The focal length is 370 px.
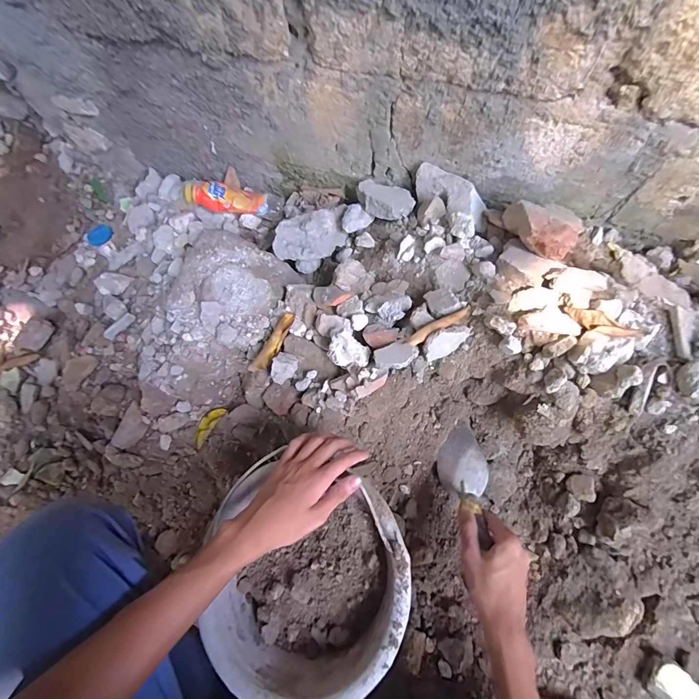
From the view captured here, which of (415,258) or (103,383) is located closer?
(415,258)

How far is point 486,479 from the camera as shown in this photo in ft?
1.793

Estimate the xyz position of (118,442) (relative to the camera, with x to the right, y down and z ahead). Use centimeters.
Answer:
(-40.8, 16.3, 64.6)

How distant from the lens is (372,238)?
66.7cm

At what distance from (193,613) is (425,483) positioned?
35.4 cm

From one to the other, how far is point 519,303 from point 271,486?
1.299 feet

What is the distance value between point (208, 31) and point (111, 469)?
71.3 cm

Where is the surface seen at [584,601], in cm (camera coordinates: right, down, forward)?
(31.8, 34.1, 49.5)

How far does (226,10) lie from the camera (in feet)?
1.524

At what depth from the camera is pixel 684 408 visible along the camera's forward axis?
0.433 meters

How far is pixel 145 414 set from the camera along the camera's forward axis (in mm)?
643

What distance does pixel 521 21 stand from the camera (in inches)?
15.63

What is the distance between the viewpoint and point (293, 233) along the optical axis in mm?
651

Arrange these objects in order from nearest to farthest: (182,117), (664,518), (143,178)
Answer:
(664,518) → (182,117) → (143,178)

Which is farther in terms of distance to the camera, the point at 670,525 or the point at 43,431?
the point at 43,431

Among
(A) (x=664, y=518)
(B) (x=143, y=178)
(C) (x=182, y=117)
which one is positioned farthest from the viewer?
(B) (x=143, y=178)

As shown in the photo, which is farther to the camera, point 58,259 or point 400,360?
point 58,259

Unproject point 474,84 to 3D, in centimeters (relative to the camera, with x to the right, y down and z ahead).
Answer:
(16.2, -34.4, 47.6)

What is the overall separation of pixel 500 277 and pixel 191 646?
0.637 m

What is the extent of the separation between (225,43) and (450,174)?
0.376m

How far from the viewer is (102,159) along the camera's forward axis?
824mm

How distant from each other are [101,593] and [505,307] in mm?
567

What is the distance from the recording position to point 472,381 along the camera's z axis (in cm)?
56.0
